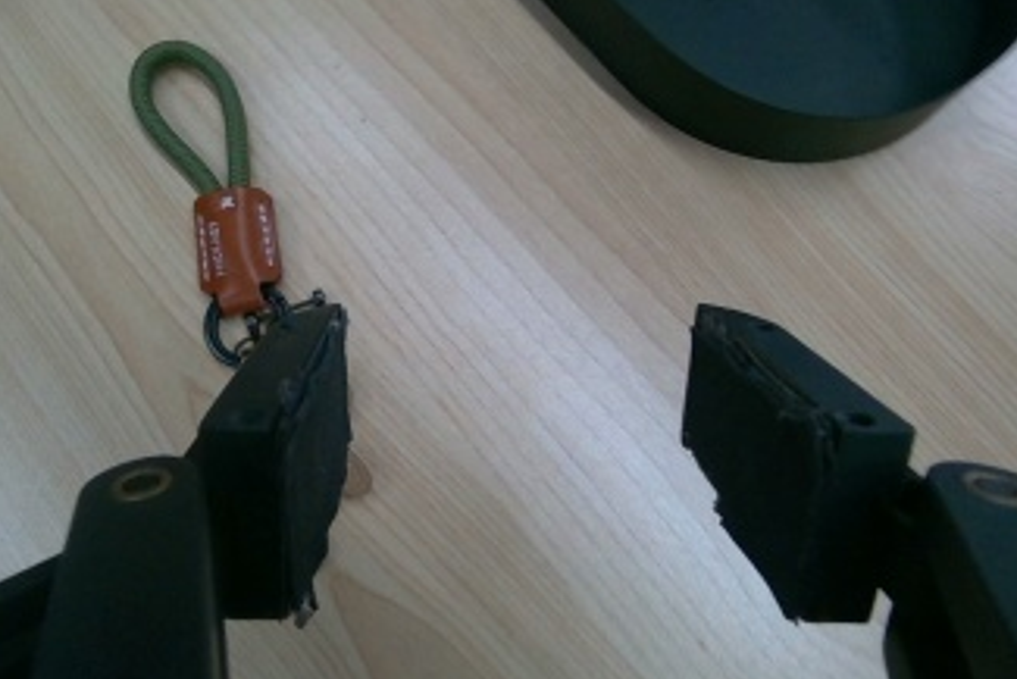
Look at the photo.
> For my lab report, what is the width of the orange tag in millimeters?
about 25 millimetres
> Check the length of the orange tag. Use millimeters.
about 40 millimetres
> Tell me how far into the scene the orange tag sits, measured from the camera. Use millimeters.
about 212 millimetres
